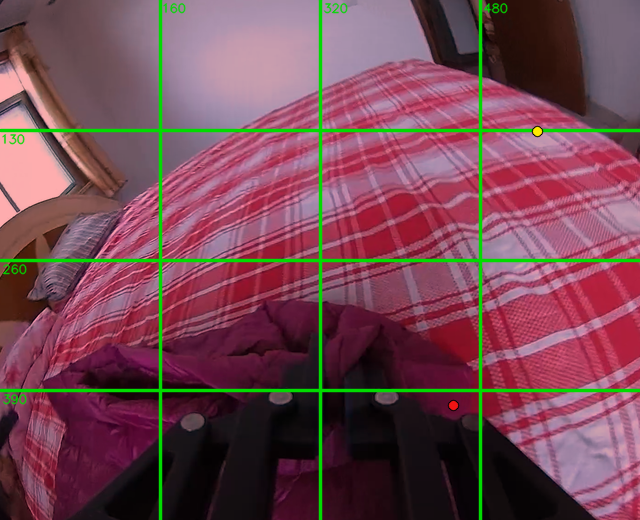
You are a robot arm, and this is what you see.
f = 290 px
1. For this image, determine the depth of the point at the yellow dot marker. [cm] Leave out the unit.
28.1
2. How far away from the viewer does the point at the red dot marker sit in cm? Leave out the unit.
13.3
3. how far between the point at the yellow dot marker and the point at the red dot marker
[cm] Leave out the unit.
38.1
